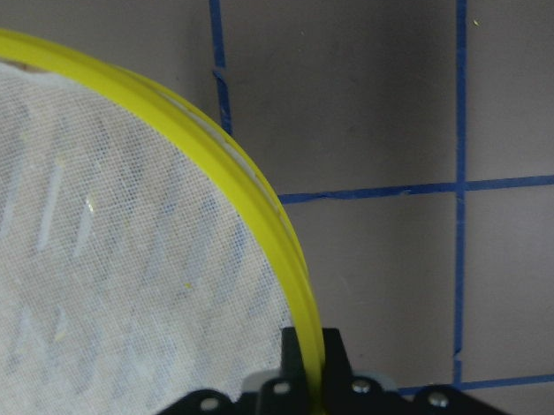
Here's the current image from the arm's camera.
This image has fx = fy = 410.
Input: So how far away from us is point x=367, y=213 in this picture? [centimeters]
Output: 42.7 cm from the camera.
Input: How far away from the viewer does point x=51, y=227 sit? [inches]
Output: Roughly 5.7 in from the viewpoint.
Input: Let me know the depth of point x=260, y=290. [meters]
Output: That's 0.141 m.
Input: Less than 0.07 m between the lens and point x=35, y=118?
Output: no
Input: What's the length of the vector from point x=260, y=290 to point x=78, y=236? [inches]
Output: It's about 2.7 in.
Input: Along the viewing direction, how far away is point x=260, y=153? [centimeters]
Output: Close to 41.1 cm.
